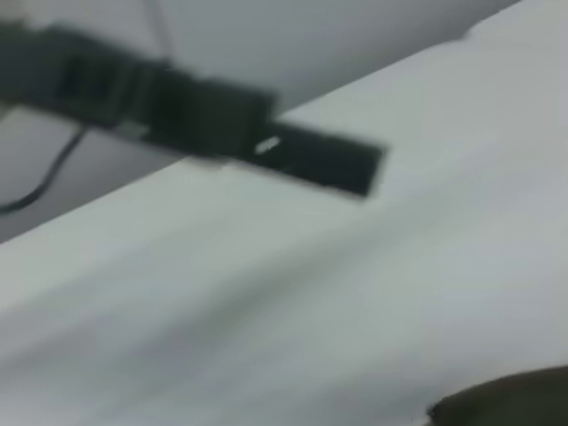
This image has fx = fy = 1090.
[request] How far is the surface at (56, 342) to the surface at (179, 87) in mm? Answer in a sentence.
[reply] The surface at (56, 342) and the surface at (179, 87) are 243 mm apart.
[request] Please tell me the depth of the surface at (381, 37) as seen from the camera. (in mm) Answer in a sentence.
[reply] From the lens, the surface at (381, 37) is about 891 mm away.
[request] Depth ordering question: the surface at (399, 309) in front of the surface at (179, 87) relative to the camera?
[reply] No
[request] What's the depth to the surface at (27, 80) in mm? Answer in a sentence.
[reply] In camera coordinates, the surface at (27, 80) has a depth of 365 mm.
[request] does the camera sit more than 200 mm from the surface at (56, 342)
[reply] Yes
[request] What's the straight distance from the surface at (27, 80) over to the surface at (381, 37) in mm? Answer in a sentence.
[reply] The straight-line distance between the surface at (27, 80) and the surface at (381, 37) is 560 mm.
[request] Tell me the distance from the camera to the surface at (381, 421). (in mm) Answer in a sentence.
[reply] The depth at the surface at (381, 421) is 403 mm.
